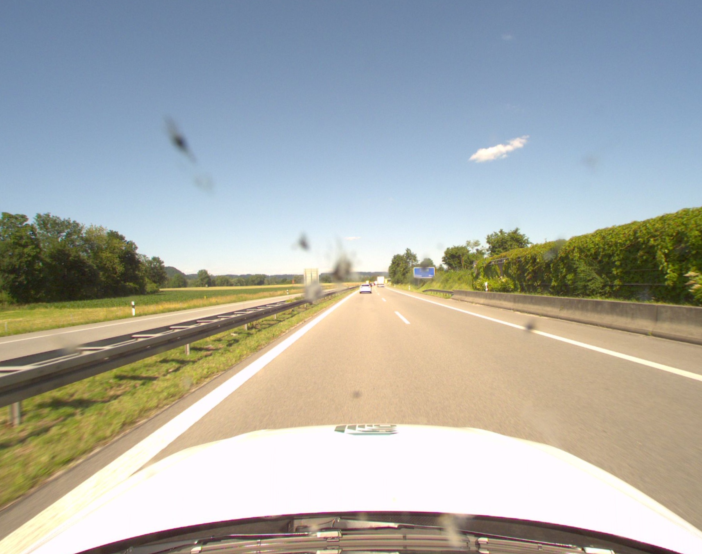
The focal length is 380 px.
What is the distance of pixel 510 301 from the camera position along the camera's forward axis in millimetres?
20905

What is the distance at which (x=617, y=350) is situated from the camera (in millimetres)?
7953

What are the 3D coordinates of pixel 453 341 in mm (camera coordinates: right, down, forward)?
(2627, 1625, 9509)

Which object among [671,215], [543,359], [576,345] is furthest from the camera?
[671,215]

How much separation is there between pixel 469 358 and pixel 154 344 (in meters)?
5.70

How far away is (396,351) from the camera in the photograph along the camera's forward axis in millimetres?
8275

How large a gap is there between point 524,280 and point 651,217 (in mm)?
10382

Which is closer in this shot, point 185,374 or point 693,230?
point 185,374

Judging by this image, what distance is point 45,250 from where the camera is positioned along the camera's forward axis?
7657cm

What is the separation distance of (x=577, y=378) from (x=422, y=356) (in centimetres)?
278

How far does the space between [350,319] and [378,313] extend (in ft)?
10.2

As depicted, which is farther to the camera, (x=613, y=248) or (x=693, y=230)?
(x=613, y=248)

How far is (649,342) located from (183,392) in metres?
10.2

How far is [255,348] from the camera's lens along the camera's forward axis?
29.6 ft

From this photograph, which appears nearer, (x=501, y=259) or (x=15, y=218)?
(x=501, y=259)

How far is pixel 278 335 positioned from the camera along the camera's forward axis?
37.1ft

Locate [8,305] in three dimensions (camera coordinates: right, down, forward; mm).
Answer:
(-52966, 4371, 60300)

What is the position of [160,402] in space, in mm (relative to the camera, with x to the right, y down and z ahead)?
(-2446, 1598, 4941)

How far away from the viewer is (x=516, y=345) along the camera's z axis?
8746mm

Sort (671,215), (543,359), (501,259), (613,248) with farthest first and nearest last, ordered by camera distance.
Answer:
(501,259), (613,248), (671,215), (543,359)

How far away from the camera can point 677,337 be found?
9405mm

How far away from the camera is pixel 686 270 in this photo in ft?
36.7

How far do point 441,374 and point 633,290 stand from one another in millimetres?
12000
